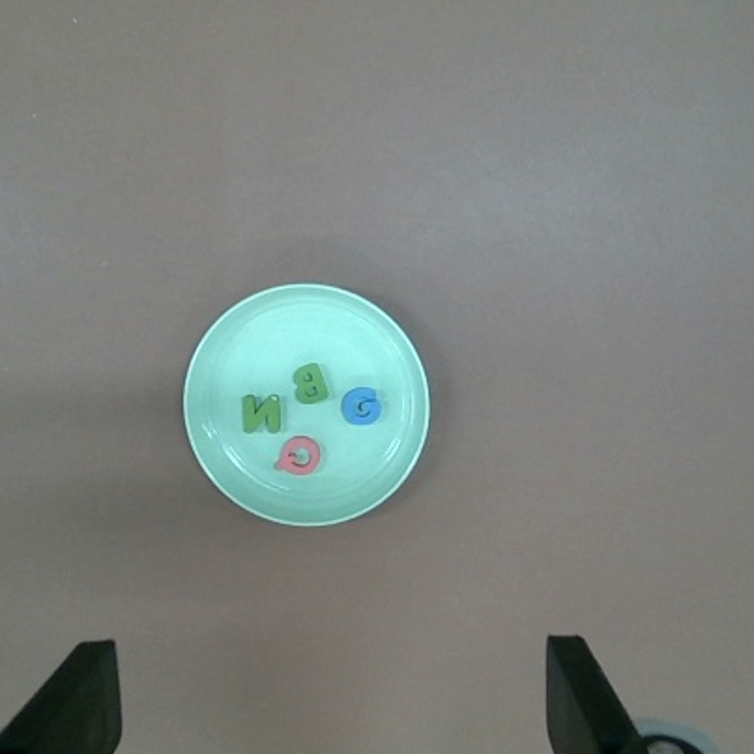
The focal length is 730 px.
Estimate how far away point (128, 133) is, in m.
0.581
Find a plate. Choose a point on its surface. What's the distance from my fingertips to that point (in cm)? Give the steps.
Where the fingertips would meet: at (332, 650), depth ≈ 16.4 cm
Plate: at (307, 393), depth ≈ 60.0 cm
Forward = object depth − fingertip depth = 60.0 − 16.4 = 43.6 cm
Right of the fingertips ≈ -4.9 cm
Down from the fingertips ≈ -5.4 cm
Total distance = √(forward² + right² + down²) = √(43.6² + (-4.9)² + (-5.4)²) = 44.2 cm
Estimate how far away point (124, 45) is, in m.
0.572
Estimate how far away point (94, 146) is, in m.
0.583
